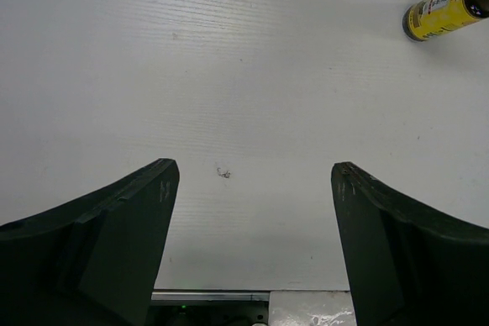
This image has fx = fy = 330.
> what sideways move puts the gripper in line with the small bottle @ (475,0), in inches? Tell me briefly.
For the small bottle @ (475,0): 7.1 inches to the right.
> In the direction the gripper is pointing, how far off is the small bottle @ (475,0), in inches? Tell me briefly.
7.0 inches from the fingertips.
